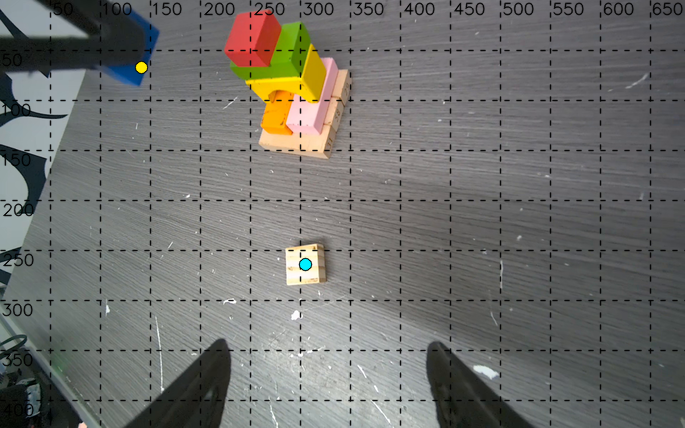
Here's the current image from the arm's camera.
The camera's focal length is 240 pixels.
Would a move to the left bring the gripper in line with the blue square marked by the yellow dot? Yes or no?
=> Yes
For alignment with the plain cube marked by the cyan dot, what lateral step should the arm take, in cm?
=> 1.6cm left
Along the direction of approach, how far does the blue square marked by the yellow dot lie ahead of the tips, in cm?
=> 8.3cm
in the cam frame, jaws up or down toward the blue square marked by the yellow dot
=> Up
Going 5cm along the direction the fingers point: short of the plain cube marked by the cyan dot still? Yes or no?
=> Yes
